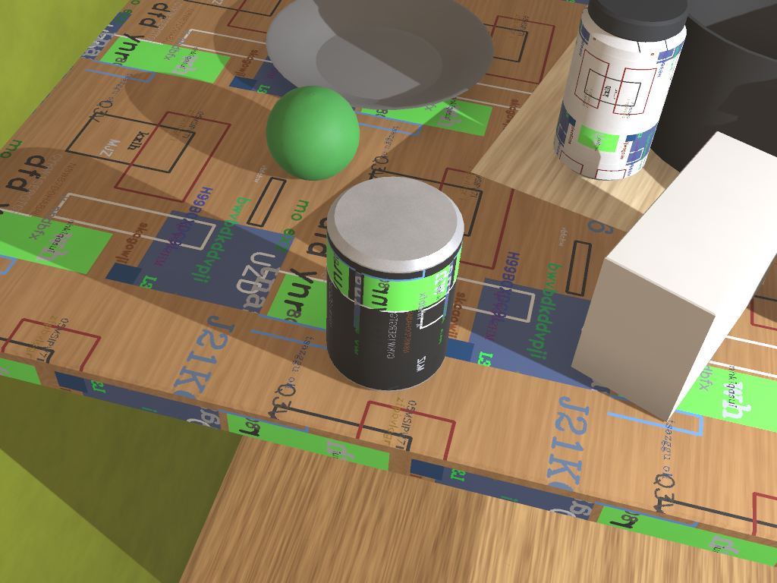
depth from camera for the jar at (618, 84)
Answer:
63.6 cm.
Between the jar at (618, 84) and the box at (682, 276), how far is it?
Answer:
18.7 cm.
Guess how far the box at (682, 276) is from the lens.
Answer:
50.4 cm.
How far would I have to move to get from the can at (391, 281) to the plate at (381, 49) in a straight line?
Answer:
37.1 cm.
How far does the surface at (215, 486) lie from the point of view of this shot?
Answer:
146.7 cm.
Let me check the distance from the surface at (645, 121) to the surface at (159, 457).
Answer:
77.4 cm.
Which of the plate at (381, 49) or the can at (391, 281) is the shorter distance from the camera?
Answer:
The can.
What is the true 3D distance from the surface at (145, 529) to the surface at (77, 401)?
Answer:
33.6 cm.
